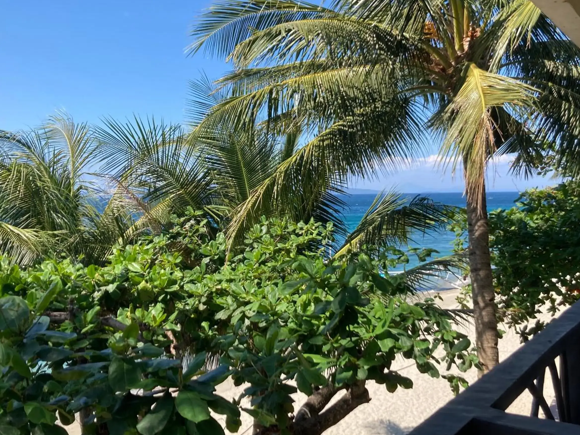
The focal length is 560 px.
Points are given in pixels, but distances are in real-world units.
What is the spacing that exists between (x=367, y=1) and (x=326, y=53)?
88cm

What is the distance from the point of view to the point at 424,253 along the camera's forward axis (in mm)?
4294

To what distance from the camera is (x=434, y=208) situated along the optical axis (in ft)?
27.1

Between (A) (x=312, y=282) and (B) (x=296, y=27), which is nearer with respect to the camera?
(A) (x=312, y=282)

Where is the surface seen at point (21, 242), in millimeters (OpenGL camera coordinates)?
(-3825, -356, -8001)

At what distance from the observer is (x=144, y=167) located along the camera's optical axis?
30.1 ft

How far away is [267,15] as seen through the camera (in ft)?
23.5

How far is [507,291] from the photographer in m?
8.26

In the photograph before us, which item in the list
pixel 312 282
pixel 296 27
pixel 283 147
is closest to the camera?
pixel 312 282

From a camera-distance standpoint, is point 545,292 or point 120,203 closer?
point 545,292

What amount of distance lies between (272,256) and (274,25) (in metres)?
3.60

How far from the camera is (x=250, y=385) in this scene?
2.17m

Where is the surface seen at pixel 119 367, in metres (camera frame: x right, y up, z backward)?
(-0.43, -0.37, -1.40)

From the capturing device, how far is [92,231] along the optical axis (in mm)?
9200

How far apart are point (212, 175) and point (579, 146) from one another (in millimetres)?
5560

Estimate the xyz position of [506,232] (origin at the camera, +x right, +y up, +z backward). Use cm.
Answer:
(324, -22, -822)

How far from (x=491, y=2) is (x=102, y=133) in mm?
6434

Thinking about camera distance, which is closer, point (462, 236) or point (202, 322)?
point (202, 322)

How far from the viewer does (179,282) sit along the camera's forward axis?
388 centimetres

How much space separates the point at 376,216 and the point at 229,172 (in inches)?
101

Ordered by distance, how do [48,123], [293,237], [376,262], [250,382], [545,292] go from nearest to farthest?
[250,382] < [376,262] < [293,237] < [545,292] < [48,123]

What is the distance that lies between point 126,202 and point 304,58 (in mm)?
4659

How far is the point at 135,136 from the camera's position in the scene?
30.0ft
